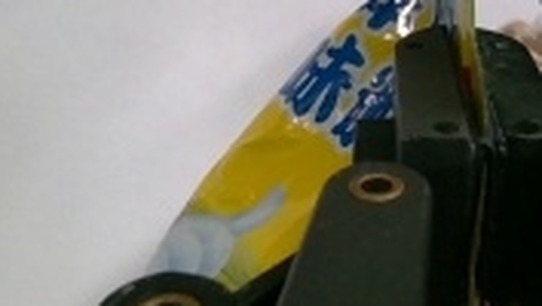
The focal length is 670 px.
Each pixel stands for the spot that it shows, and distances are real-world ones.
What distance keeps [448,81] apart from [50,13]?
0.230 m

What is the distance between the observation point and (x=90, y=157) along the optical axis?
0.883ft

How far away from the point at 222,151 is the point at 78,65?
0.221ft

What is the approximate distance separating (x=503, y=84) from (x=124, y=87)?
0.720ft

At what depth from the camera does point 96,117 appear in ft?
0.910

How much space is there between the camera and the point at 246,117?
1.013 feet

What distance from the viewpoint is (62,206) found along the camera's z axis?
0.845 ft

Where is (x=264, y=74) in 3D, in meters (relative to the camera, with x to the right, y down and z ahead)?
(-0.002, -0.038, 0.323)

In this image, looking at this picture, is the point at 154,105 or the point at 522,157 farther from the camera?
the point at 154,105

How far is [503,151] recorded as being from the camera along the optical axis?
0.077 metres

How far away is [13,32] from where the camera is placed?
27.7 centimetres

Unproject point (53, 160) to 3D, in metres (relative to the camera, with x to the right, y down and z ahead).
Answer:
(-0.078, 0.002, 0.263)

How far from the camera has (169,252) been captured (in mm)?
267

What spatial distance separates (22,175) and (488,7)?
31.5 cm

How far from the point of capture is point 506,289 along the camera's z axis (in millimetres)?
83

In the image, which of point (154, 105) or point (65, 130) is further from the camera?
point (154, 105)

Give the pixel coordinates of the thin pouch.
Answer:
(347, 87)

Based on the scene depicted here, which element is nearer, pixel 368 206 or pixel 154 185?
pixel 368 206
